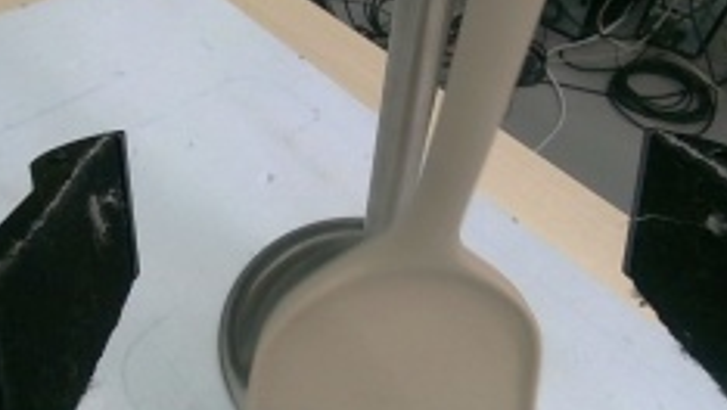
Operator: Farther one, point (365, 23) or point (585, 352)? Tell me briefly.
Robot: Of point (365, 23) and point (585, 352), the one farther from the camera is point (365, 23).
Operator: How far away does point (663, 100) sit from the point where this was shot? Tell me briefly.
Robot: The estimated depth of point (663, 100) from the camera is 149.7 cm.
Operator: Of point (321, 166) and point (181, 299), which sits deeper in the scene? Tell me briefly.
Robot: Depth comparison of point (321, 166) and point (181, 299): the farther is point (321, 166).
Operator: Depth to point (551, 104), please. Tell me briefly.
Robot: The z-distance from the camera to point (551, 104) is 147.6 cm.
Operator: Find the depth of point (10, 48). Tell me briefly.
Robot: Point (10, 48) sits 47.8 cm from the camera.
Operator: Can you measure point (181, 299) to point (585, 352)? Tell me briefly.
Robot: A straight line from point (181, 299) to point (585, 352) would be 20.8 cm long.
